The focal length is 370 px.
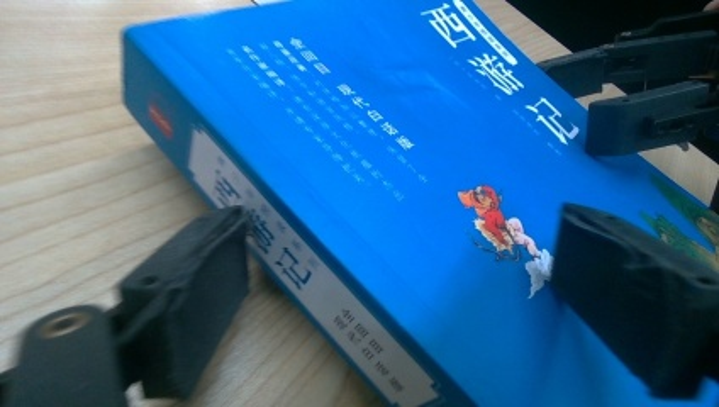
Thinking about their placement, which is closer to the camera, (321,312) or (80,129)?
(321,312)

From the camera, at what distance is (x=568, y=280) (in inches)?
3.42

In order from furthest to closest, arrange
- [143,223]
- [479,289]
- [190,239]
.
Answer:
[143,223] > [479,289] > [190,239]

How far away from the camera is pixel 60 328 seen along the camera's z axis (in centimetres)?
5.4

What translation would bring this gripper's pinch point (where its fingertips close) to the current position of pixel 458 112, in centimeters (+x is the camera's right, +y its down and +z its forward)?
(2.7, -4.1, 2.4)

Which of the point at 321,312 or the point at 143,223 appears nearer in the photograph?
the point at 321,312

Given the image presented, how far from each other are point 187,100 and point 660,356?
0.114 meters

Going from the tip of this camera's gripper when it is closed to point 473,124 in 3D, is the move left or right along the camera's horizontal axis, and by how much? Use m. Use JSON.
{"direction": "right", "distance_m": 0.033}

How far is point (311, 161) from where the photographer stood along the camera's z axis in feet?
0.317

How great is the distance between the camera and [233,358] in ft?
0.336

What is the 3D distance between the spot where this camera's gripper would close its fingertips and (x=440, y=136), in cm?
3.6

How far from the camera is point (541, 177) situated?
13.5 centimetres

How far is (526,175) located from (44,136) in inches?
6.43

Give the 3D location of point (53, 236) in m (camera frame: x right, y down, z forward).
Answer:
(-0.087, 0.009, 0.103)

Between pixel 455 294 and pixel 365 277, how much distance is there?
24 millimetres

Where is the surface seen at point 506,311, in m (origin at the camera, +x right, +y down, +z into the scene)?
(0.037, 0.028, 0.094)

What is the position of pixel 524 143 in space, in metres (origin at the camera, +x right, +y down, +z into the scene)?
(0.064, -0.024, 0.143)

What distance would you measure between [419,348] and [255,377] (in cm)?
5.0

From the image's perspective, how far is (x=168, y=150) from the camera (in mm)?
109

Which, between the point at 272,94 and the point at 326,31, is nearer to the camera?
the point at 272,94

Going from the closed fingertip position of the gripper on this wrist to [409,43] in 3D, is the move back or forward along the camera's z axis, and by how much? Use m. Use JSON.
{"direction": "forward", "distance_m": 0.038}

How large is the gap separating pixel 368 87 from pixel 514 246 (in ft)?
0.227

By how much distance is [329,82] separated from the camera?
118 millimetres

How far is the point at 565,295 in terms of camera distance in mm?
88

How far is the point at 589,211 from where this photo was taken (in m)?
0.087

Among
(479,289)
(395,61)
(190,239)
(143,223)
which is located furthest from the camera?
(395,61)

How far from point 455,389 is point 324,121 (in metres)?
0.076
